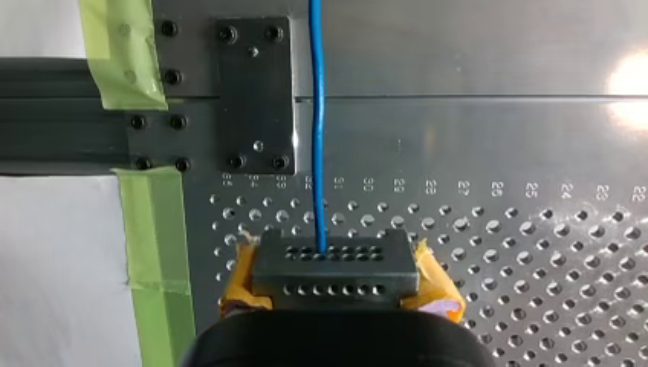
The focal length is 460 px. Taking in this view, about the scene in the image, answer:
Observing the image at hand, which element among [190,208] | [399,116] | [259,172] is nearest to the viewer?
[399,116]

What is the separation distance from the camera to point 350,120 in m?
0.29

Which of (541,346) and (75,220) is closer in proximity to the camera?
(541,346)

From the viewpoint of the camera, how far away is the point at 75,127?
0.34 meters

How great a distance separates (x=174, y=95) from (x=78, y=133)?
0.09 m

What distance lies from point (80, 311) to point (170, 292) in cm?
8.7

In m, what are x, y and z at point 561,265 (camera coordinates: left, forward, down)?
(-0.149, 0.292, 0.043)

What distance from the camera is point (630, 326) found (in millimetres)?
293

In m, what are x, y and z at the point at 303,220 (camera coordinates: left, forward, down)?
(0.016, 0.319, 0.017)

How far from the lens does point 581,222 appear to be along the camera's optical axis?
283mm

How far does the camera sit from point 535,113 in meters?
0.27

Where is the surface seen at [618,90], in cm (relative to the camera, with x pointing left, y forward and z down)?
(-16.5, 26.0, -5.9)

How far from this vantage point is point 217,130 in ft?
1.03

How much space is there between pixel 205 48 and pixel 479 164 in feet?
0.62

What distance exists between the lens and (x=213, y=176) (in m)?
0.32

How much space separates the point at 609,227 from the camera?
280 mm

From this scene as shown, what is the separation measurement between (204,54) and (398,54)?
0.411 feet

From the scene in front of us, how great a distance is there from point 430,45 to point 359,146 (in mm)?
73

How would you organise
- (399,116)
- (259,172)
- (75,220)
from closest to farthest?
1. (399,116)
2. (259,172)
3. (75,220)

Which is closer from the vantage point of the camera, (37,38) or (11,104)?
(37,38)

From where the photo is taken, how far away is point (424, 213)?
0.30 meters

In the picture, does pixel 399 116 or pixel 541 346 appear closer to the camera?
pixel 399 116

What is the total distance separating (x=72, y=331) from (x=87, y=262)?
0.227 feet
